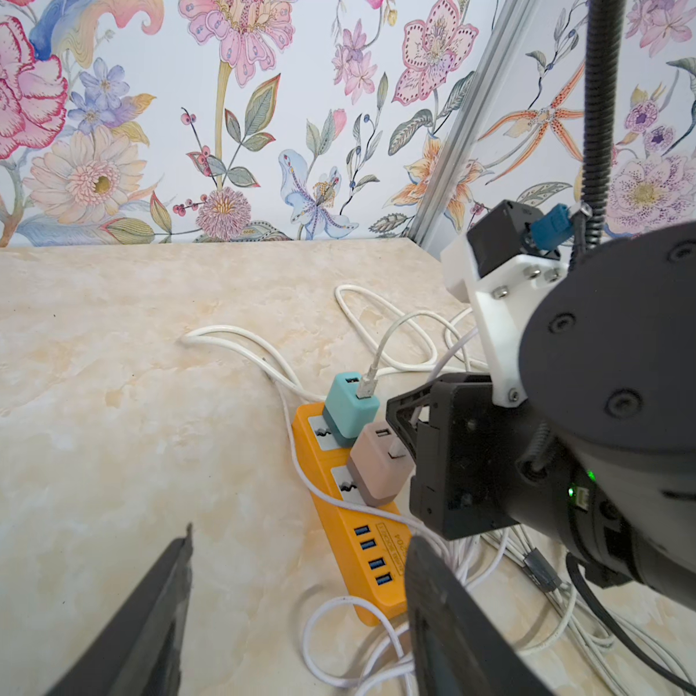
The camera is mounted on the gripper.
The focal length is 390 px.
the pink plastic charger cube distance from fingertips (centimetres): 18.6
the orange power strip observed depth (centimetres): 25.7
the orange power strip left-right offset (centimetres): right 3.7
